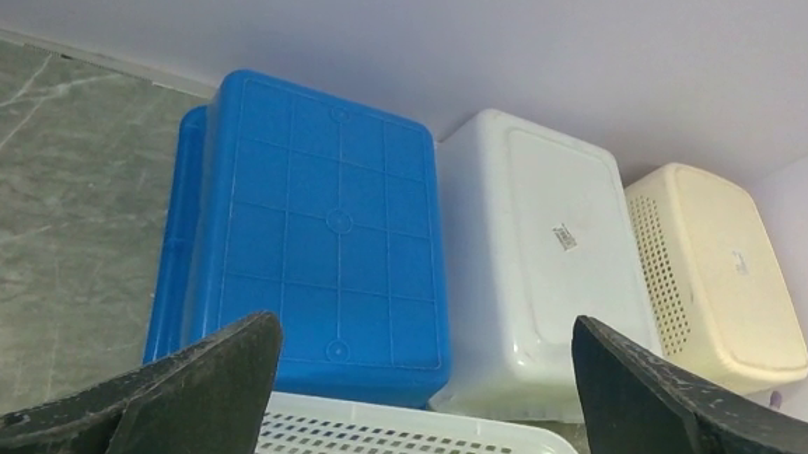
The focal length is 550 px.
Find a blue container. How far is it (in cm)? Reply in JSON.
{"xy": [303, 212], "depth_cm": 55.0}
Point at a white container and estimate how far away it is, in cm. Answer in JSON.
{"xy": [539, 241], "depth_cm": 68.5}
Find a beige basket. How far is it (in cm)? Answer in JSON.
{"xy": [726, 318], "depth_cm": 74.8}
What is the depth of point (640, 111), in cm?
80.0
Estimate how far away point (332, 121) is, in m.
0.615
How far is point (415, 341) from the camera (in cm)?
55.7
